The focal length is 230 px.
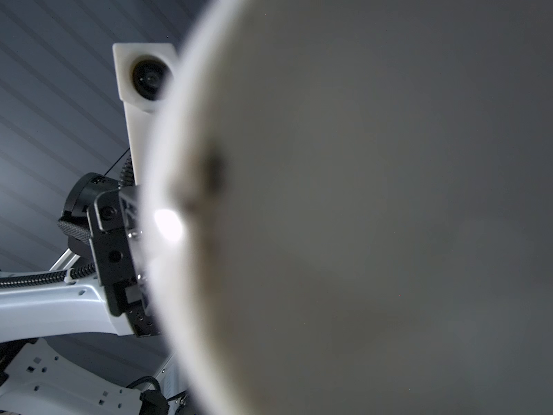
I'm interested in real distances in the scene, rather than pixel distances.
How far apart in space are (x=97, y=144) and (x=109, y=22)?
0.861ft

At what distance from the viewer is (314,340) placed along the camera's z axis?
67 millimetres

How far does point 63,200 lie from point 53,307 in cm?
44.5

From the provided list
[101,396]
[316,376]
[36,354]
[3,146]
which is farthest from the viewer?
[3,146]

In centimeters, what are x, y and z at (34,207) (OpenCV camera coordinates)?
(-55.8, -0.1, 53.4)

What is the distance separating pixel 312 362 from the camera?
0.217ft

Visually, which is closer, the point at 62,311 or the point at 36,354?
the point at 62,311

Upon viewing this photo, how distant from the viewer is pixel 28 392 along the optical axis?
0.291m

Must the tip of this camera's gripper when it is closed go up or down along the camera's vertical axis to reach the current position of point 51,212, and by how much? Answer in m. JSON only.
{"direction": "up", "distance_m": 0.038}

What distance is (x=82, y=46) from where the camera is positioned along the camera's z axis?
0.514 m

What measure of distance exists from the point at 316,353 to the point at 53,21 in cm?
76.7

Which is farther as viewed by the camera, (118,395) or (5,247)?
(5,247)

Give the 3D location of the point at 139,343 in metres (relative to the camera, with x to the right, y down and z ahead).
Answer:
(-0.402, 0.373, 0.690)

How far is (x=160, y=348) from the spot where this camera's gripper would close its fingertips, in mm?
796

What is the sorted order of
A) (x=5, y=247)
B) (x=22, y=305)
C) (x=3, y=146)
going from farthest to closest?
(x=5, y=247) > (x=3, y=146) > (x=22, y=305)

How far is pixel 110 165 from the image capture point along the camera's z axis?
1.886 feet

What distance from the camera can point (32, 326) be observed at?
0.789 ft

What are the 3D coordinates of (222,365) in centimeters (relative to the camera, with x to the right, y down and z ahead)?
(-1.7, 4.7, 7.5)

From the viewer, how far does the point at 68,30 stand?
0.500m

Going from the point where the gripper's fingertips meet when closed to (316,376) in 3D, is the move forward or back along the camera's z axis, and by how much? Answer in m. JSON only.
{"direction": "back", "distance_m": 0.030}

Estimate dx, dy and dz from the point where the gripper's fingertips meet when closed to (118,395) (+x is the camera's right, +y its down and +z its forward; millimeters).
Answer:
(-246, 227, 273)

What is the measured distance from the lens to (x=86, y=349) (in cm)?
63.8

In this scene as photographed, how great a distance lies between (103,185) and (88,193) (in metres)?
0.012

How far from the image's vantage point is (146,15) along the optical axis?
54.7 cm

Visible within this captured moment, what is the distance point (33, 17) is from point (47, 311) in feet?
1.964

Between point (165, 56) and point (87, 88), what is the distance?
57.4 cm
